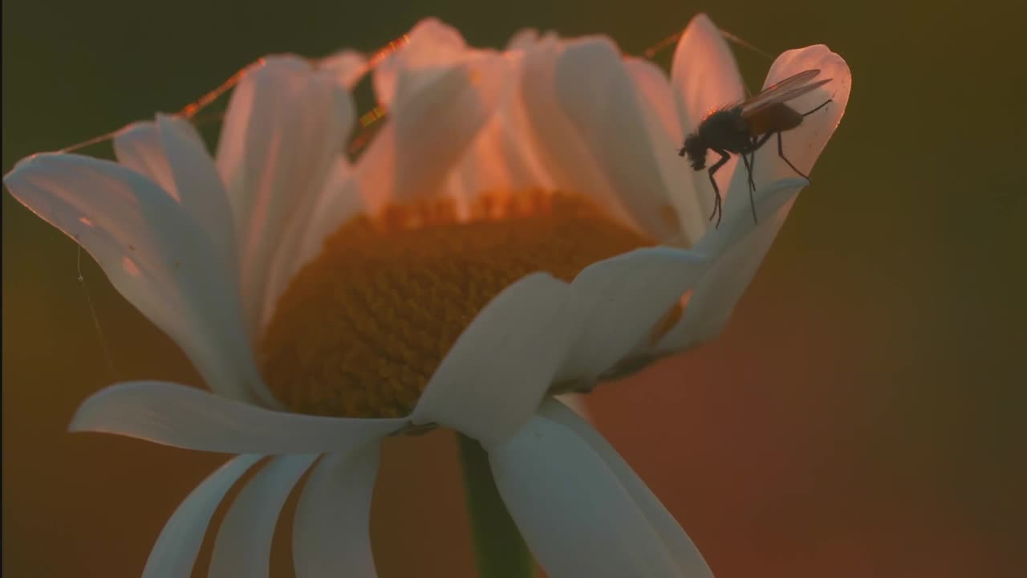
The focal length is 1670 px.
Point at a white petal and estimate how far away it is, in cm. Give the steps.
Pixel: (217, 421)
Endpoints: (78, 409), (407, 421)
Apparent size = √((407 − 78)² + (421 − 409)²) = 329 px
Actual size ≈ 1.2 cm
Depth = focal length × actual size ÷ apparent size = 1670 × 1.2 ÷ 329 = 6.1 cm
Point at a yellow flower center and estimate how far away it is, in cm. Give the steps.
Pixel: (417, 293)
Endpoints: (263, 373), (590, 204)
Apparent size = √((590 − 263)² + (373 − 204)²) = 368 px
Actual size ≈ 1.7 cm
Depth = focal length × actual size ÷ apparent size = 1670 × 1.7 ÷ 368 = 7.7 cm
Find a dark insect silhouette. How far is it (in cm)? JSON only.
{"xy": [750, 128], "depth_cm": 6.9}
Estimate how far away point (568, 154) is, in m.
0.091
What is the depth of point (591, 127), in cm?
8.8
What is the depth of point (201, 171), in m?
0.076
